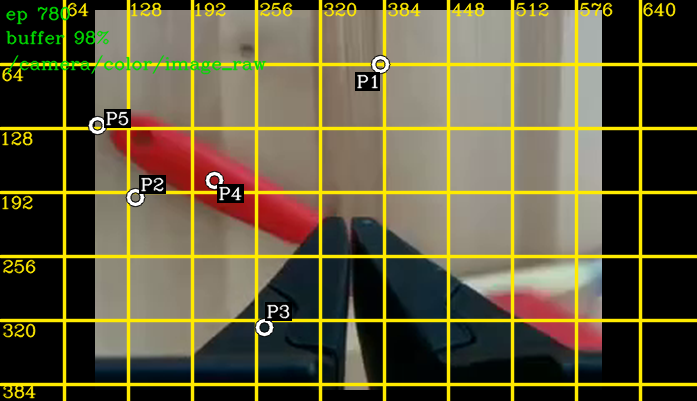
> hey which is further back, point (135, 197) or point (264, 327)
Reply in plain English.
The farther one is point (135, 197).
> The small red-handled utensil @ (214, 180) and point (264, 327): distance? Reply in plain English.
About 12.0 cm, straight-line.
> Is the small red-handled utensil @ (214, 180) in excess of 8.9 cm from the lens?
yes
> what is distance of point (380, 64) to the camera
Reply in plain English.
Roughly 19.4 cm from the viewpoint.
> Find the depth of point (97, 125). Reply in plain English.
I'd say 17.2 cm.
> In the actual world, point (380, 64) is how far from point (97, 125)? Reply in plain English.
Roughly 10.0 cm in a straight line.
